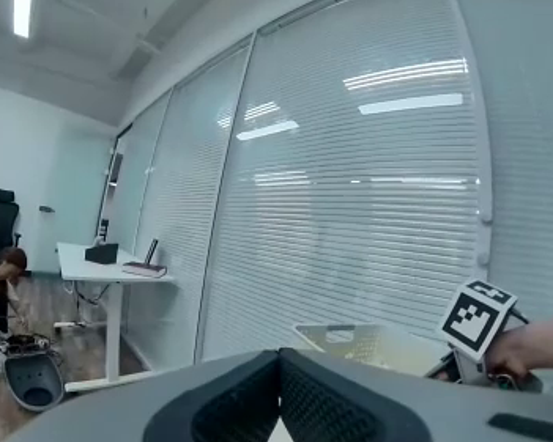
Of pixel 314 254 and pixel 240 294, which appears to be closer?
pixel 314 254

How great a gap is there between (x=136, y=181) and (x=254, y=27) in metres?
1.695

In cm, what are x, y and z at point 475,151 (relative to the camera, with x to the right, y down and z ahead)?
(54.7, -20.1, 53.8)

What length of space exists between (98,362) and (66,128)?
10.908 feet

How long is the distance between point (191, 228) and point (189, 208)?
0.133 metres

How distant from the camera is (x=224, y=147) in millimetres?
1254

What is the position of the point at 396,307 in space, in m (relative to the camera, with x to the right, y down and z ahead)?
(0.339, 0.241, 0.601)

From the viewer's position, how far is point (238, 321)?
3.174ft

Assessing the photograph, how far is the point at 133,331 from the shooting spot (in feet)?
5.486

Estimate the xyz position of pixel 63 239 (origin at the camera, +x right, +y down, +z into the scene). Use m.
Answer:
(-3.057, 0.222, 2.742)

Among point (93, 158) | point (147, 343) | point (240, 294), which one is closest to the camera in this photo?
point (240, 294)

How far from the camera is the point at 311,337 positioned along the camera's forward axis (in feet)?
1.353

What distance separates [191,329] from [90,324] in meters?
1.360

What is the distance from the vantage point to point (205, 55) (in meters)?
1.698

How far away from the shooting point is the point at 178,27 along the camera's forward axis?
96.00 inches

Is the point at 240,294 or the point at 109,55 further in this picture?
the point at 109,55

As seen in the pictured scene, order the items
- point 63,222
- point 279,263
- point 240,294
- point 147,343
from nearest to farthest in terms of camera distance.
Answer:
point 279,263 → point 240,294 → point 147,343 → point 63,222

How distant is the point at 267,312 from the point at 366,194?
569mm

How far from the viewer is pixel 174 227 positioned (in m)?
1.454

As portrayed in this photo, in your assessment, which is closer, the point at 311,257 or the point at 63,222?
the point at 311,257

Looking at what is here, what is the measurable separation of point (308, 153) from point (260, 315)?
0.666m

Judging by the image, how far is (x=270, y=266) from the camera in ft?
2.999

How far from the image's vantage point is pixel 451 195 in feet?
1.852
